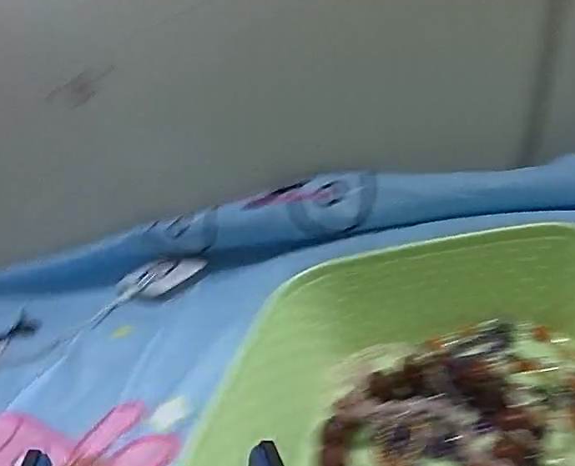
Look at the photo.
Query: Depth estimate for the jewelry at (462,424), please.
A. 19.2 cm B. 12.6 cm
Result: A. 19.2 cm
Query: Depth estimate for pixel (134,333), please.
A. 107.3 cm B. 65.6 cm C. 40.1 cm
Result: C. 40.1 cm
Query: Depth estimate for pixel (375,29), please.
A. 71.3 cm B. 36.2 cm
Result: B. 36.2 cm
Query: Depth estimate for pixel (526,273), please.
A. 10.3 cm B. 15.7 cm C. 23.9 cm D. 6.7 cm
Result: C. 23.9 cm
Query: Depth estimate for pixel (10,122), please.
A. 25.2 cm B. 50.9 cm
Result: B. 50.9 cm
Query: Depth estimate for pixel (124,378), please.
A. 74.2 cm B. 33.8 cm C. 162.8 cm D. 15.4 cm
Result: B. 33.8 cm
